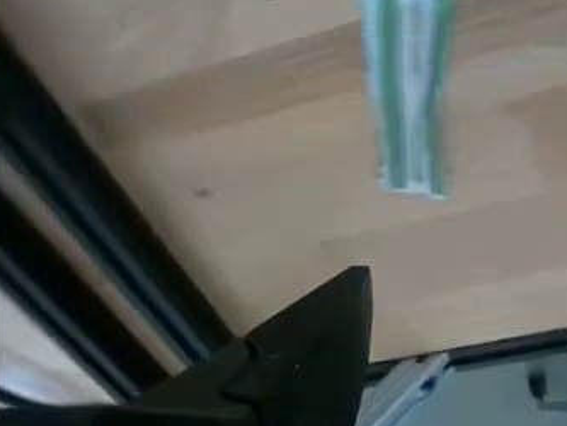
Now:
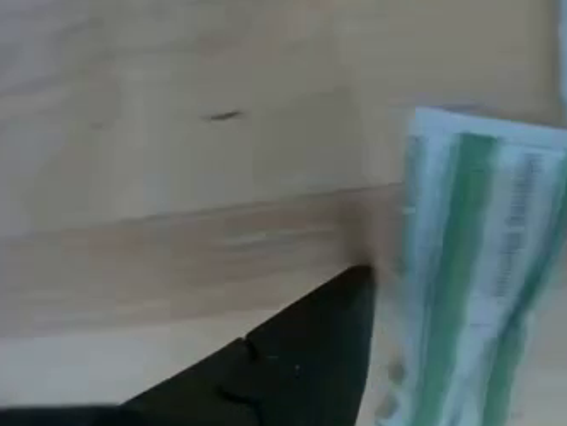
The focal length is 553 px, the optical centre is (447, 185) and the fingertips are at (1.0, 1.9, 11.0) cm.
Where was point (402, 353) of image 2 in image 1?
[380, 121]
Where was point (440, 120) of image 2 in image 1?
out of view
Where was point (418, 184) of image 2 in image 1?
[366, 20]
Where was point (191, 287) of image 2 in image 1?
[275, 90]
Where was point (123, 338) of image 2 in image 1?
[246, 126]
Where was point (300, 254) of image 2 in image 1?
[321, 66]
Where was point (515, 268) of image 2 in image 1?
[427, 61]
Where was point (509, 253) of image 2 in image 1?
[418, 51]
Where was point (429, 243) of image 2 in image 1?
[378, 51]
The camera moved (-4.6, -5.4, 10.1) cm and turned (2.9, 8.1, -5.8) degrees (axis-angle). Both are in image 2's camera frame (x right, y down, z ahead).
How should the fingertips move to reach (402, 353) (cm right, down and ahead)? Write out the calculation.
Match in image 1: (380, 121)
Lens distortion: small
Corrected for the turn = (380, 121) rotated by (-2.9, -8.1, 5.8) degrees = (305, 137)
Parallax in y = 137 - 353 = -216 px
Pixels from centre = 137 - 185 = -48 px
Depth = (focal length * move down - pixels from centre * move ahead) / parallax = (553 * (-5.4) - (-48) * 10.1) / (-216) = (-2986.2 - (-484.8)) / (-216) = -2501.4 / (-216) = 11.6 cm
Right of the camera = (x - centre x) * depth / focal length = (402 - 447) * 11.6 / 553 = -0.9 cm
Down from the camera = (y - centre y) * depth / focal length = (353 - 185) * 11.6 / 553 = 3.5 cm
From the fingertips = (right, down, depth) - fingertips = (-0.9, 3.5, 11.6) - (1.0, 1.9, 11.0) = (-1.9, 1.6, 0.6) cm
Would closing now pinch that exact spot? maybe
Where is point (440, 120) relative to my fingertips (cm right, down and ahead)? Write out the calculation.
Match in image 1: out of view, so can't triangulate
Depth ~ 9.1 cm
Right of the camera = (x - centre x) * depth / focal length = (440 - 447) * 9.1 / 553 = -0.1 cm
Down from the camera = (y - centre y) * depth / focal length = (120 - 185) * 9.1 / 553 = -1.1 cm
From the fingertips = (right, down, depth) - fingertips = (-0.1, -1.1, 9.1) - (1.0, 1.9, 11.0) = (-1.1, -3.0, -1.9) cm
Would closing now pinch that exact spot? no
